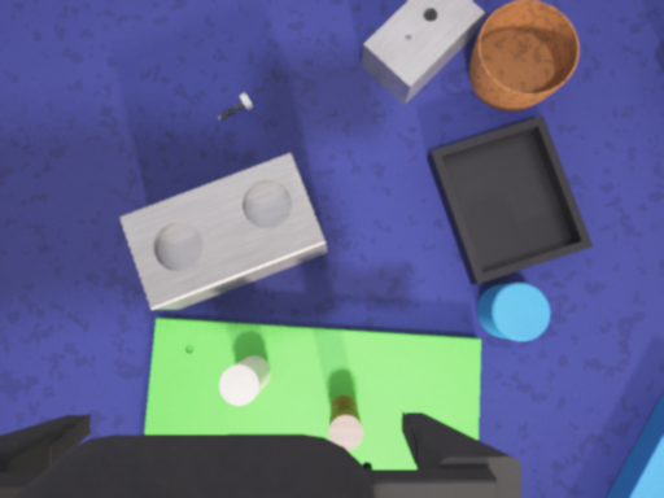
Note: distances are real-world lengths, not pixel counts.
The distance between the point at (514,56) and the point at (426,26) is 6 centimetres.
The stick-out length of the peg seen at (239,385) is 4 centimetres.
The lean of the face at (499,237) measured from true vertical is 90 degrees.
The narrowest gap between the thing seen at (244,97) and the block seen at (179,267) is 5 centimetres.
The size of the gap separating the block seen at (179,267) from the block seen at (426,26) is 8 centimetres.
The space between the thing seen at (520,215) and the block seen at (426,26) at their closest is 4 centimetres.
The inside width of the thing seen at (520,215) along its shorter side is 6 centimetres.
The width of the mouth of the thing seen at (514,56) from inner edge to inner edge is 5 centimetres.
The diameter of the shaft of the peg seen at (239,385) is 2 centimetres.
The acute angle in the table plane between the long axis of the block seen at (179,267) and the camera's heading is 73 degrees.
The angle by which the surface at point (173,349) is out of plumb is 90 degrees.
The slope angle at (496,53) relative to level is 0 degrees.
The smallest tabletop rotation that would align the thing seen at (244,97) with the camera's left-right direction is 34 degrees.
